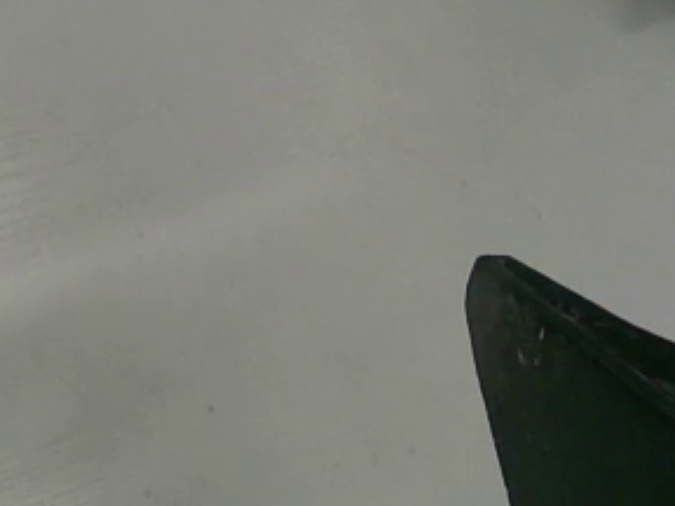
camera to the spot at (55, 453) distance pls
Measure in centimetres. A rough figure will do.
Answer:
34 cm from the camera.
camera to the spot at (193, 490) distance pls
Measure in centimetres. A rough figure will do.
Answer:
36 cm from the camera.
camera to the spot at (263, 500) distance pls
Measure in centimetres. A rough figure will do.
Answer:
38 cm from the camera.
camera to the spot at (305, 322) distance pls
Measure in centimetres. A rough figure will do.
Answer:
39 cm from the camera.
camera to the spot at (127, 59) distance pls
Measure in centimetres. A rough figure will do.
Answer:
36 cm from the camera.
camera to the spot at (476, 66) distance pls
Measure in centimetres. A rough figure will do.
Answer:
44 cm from the camera.
